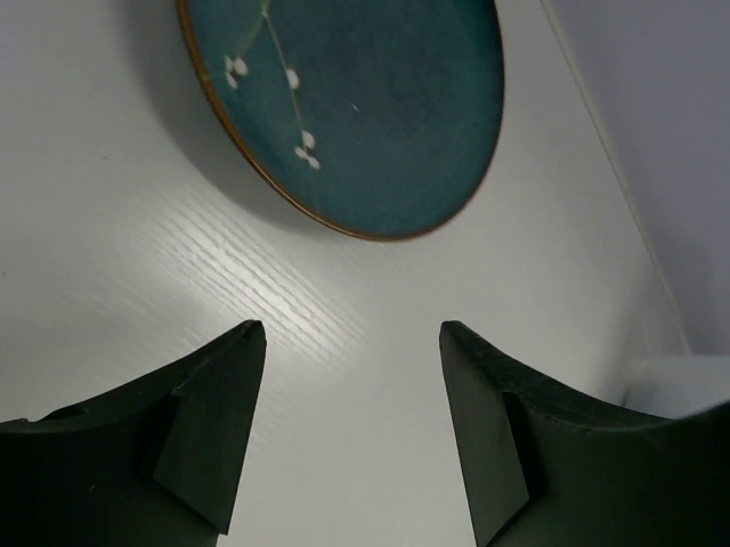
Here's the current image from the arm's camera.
<question>Is the spot at pixel (594, 219) nearer the camera than the spot at pixel (437, 393), or is it the reverse?</question>
<answer>Looks like the spot at pixel (437, 393).</answer>
<question>Of the spot at pixel (516, 34) and the spot at pixel (469, 119), which is a longer way from the camera?</question>
<answer>It would be the spot at pixel (516, 34).</answer>
<question>Can you see whether the spot at pixel (475, 52) or the spot at pixel (272, 471) is farther from the camera?</question>
<answer>Farther: the spot at pixel (475, 52)</answer>
